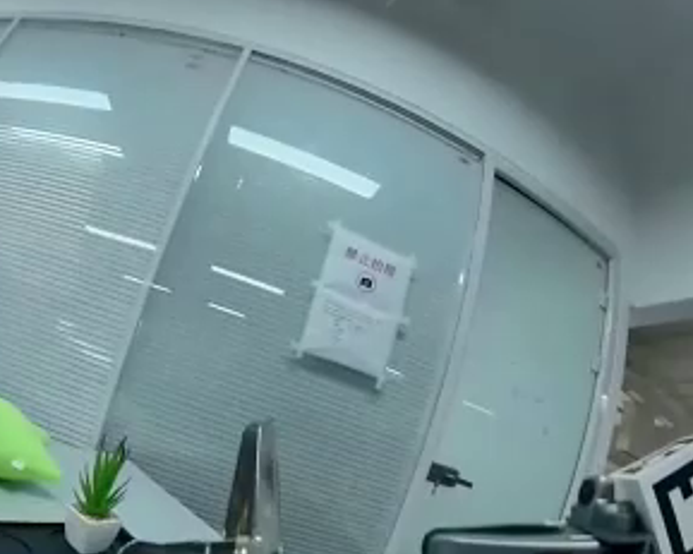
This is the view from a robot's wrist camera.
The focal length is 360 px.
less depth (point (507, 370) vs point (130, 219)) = Point (130, 219).
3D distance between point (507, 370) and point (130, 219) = 1.51 meters.
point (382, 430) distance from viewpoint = 1.18 meters.
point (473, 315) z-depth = 1.46 meters.
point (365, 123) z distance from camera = 1.51 meters.
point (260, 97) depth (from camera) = 1.38 meters.
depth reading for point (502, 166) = 1.72 meters.
